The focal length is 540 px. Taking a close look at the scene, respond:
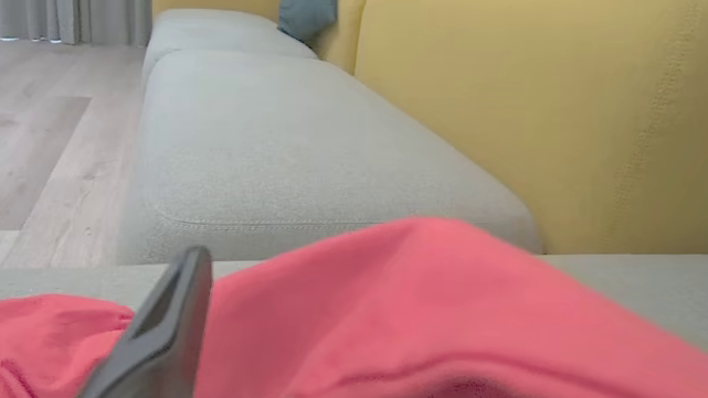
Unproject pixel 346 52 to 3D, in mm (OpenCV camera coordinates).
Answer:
(-26, -469, 1741)

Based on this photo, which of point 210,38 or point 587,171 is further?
point 210,38

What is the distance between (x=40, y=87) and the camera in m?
2.246

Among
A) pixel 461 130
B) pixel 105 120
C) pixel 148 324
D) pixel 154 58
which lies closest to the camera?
pixel 148 324

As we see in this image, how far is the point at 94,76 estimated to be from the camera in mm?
2521

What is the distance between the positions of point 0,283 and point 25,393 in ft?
0.710

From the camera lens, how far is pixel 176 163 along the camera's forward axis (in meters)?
0.712

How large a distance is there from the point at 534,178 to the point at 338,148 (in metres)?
0.302

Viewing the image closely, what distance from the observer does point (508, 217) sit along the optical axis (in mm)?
750

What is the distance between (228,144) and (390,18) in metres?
0.816

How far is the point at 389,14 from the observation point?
4.687ft

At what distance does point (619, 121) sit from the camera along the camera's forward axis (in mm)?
708

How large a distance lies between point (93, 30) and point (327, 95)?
2.817 metres

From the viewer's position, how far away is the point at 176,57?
1394 millimetres

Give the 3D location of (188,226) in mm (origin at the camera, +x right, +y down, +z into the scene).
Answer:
(-189, 32, 606)

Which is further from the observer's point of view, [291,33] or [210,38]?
[291,33]

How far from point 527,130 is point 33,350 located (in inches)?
30.33

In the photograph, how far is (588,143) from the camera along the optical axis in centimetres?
74.9

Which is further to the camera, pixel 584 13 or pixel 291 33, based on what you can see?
pixel 291 33

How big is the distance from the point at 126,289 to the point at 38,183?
1.171 meters

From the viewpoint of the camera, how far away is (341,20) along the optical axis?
1.769 meters

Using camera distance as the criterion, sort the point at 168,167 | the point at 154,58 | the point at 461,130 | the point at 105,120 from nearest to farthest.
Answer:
the point at 168,167 < the point at 461,130 < the point at 154,58 < the point at 105,120

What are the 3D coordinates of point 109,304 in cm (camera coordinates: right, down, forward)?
(-14.5, 6.3, 30.9)
